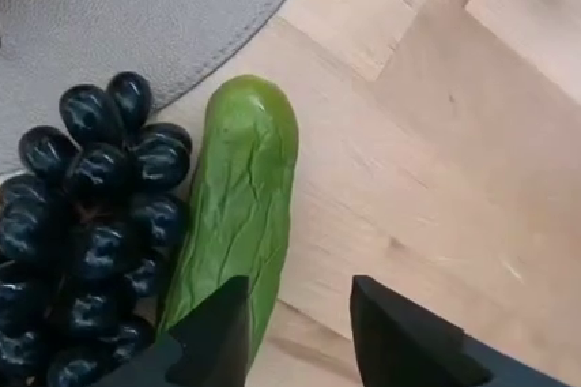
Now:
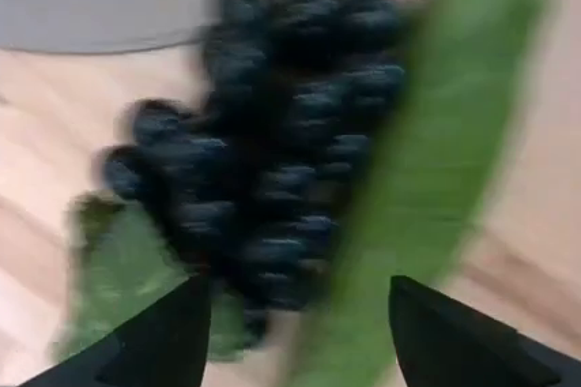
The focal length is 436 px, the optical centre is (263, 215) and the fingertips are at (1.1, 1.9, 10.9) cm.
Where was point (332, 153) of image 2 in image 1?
[138, 275]
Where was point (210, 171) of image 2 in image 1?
[14, 310]
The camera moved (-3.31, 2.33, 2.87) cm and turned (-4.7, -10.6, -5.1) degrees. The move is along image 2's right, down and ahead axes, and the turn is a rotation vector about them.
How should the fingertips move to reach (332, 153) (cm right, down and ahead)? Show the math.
Match in image 1: (138, 275)
Lens distortion: small
With the camera's turn undone = (138, 275) rotated by (4.7, 10.6, 5.1) degrees = (219, 230)
Parallax in x = 219 − 332 = -113 px
Pixels from centre = 219 − 263 = -44 px
Depth = (focal length × move right − pixels from centre × move ahead) / parallax = (436 × (-3.31) − (-44) × 2.87) / (-113) = (-1443.16 − (-126.28)) / (-113) = -1316.88 / (-113) = 11.7 cm
Right of the camera = (x − centre x) × depth / focal length = (332 − 263) × 11.7 / 436 = 1.9 cm
Down from the camera = (y − centre y) × depth / focal length = (153 − 215) × 11.7 / 436 = -1.7 cm
From the fingertips = (right, down, depth) − fingertips = (1.9, -1.7, 11.7) − (1.1, 1.9, 10.9) = (0.8, -3.6, 0.8) cm
Would closing now pinch that exact spot? no
